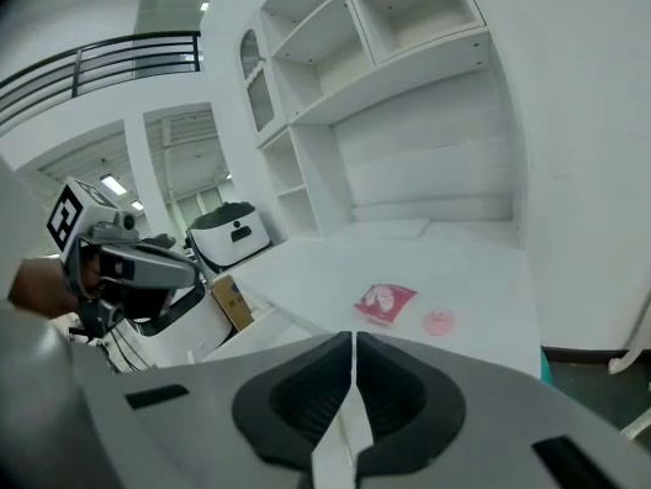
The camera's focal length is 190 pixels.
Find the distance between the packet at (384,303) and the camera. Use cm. Maybe 30.4cm.
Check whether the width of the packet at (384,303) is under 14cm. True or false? true
